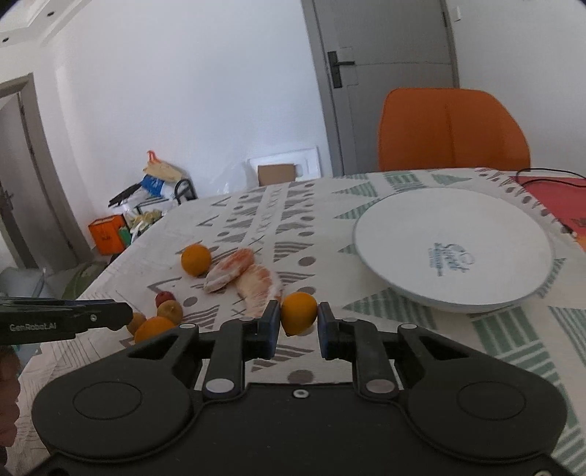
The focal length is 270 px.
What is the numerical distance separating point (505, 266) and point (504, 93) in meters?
1.190

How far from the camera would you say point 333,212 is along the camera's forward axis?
1.257 feet

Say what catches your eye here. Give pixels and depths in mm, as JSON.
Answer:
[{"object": "small orange fruit", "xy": [299, 313], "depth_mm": 122}, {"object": "plate", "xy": [454, 253], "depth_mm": 256}]

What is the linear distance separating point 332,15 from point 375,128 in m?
0.767

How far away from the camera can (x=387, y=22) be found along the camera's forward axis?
1158 mm

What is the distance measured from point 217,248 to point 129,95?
1993 mm

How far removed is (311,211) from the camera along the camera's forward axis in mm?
398

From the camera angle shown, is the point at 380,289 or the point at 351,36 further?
the point at 351,36

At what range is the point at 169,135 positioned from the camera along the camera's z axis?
1691 mm

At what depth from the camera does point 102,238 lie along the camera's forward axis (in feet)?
6.821

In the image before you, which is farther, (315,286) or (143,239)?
(143,239)

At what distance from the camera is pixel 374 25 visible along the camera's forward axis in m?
1.183

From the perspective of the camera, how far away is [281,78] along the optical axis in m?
1.438

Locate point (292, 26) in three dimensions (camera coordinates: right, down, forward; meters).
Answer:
(-0.055, -1.280, 1.250)

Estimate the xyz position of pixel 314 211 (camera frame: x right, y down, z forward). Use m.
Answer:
(0.018, -0.045, 0.398)

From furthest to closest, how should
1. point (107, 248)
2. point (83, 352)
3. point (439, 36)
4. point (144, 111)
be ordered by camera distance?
point (107, 248), point (144, 111), point (439, 36), point (83, 352)

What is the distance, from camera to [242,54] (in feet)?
4.497

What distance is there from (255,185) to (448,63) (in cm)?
147.5
